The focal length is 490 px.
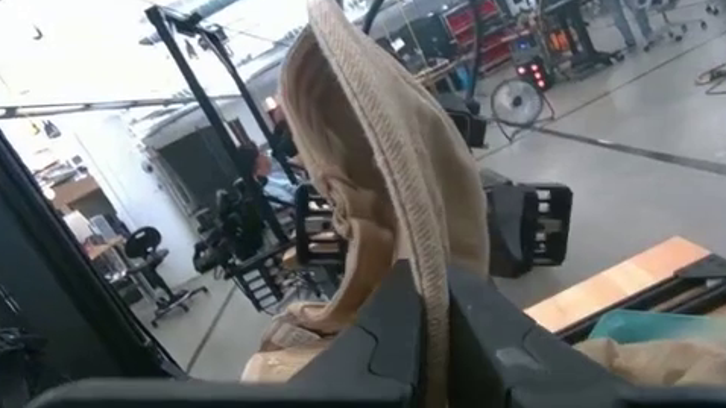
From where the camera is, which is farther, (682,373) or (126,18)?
(126,18)

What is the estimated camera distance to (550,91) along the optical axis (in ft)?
17.722

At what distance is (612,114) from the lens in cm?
429.1

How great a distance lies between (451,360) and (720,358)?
457 mm

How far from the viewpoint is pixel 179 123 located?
15.432ft

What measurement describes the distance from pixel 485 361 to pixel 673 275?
0.748 m

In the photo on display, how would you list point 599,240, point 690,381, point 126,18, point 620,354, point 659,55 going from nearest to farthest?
1. point 690,381
2. point 620,354
3. point 599,240
4. point 126,18
5. point 659,55

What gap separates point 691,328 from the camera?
0.518m

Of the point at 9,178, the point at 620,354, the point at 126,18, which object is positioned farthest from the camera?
the point at 126,18

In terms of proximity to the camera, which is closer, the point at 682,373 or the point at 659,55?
the point at 682,373

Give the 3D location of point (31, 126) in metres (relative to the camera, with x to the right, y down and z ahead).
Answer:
(-2.844, -0.665, 4.319)

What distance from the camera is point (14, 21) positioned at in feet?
11.924

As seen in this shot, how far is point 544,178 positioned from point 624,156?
593 mm

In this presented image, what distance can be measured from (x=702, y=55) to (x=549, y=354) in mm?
5479

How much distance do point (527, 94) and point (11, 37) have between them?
14.877ft

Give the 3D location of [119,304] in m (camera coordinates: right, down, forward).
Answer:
(-0.306, 0.126, 0.630)

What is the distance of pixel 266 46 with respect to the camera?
15.081ft

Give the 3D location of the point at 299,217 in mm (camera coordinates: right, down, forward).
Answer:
(-42, 9, 332)

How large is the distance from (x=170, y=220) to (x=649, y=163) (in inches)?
159.07

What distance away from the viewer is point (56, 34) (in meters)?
3.910

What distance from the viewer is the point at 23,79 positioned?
3983mm

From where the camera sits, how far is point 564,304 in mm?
776
